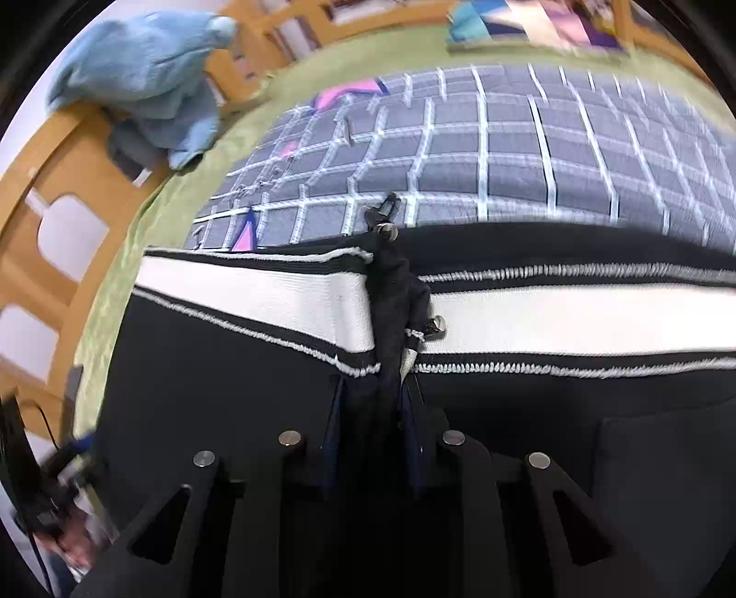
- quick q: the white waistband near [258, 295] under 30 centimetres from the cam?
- yep
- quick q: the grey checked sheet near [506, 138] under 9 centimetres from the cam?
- nope
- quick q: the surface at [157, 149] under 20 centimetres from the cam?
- nope
